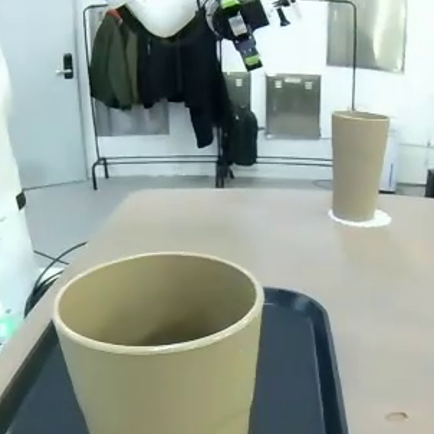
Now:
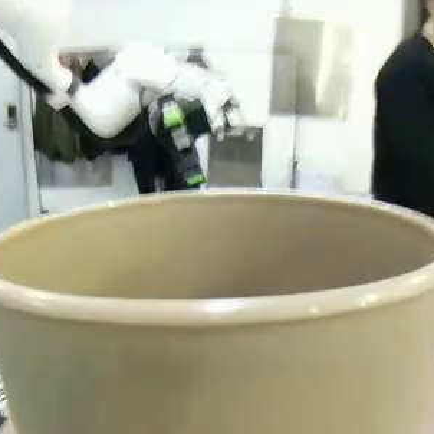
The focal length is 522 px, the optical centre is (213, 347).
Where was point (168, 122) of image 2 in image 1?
[225, 3]
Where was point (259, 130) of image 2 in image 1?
[317, 77]
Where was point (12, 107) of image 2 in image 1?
[68, 56]
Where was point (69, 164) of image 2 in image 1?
[126, 111]
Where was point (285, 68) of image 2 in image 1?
[341, 17]
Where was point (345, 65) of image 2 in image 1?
[401, 16]
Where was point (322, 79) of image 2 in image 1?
[379, 30]
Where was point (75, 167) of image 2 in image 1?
[132, 115]
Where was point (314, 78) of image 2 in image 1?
[370, 28]
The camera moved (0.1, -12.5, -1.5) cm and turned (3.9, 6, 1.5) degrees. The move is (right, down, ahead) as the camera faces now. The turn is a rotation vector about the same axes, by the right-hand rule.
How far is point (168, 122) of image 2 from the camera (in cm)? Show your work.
In image 1: (225, 3)
Lens distortion: too large to triangulate
Estimated depth ≈ 69.1 cm
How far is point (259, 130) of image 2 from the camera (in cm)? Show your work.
In image 1: (317, 77)
Lens distortion: too large to triangulate
Estimated depth ≈ 366.2 cm
